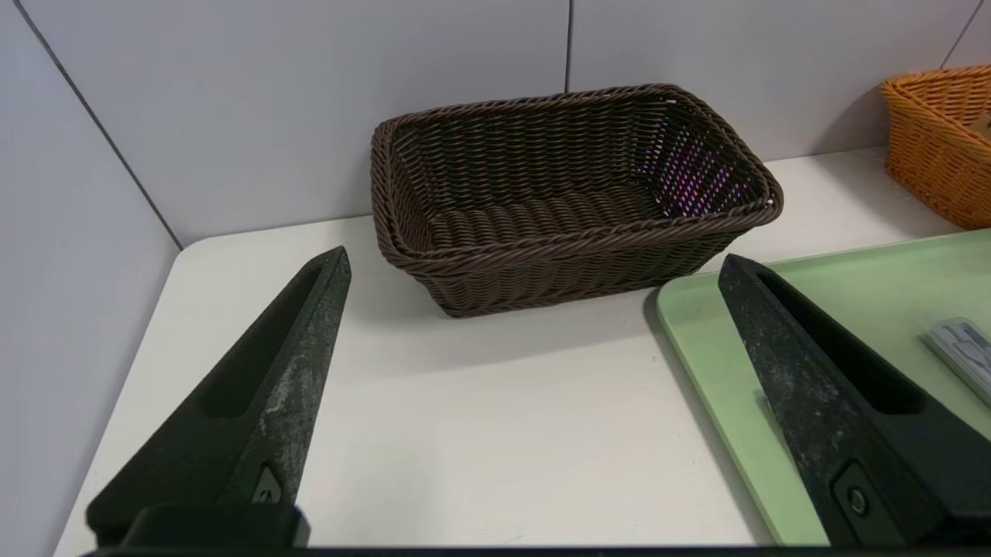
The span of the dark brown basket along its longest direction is 29.9 cm.
